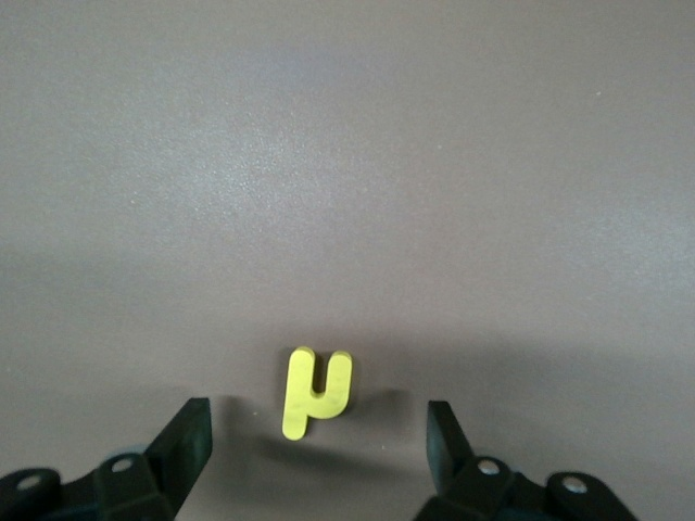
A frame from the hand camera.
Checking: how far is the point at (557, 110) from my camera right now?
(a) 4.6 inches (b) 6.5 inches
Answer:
(b)
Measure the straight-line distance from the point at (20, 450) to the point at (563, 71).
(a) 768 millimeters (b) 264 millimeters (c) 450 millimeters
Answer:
(b)
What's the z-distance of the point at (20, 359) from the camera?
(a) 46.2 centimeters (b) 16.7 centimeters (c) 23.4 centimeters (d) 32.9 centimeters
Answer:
(b)
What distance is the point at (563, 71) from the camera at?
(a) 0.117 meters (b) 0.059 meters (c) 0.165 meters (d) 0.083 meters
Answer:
(c)
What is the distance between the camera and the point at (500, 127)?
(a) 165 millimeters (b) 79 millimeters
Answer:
(a)
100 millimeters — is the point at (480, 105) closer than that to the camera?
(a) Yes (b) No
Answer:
(b)
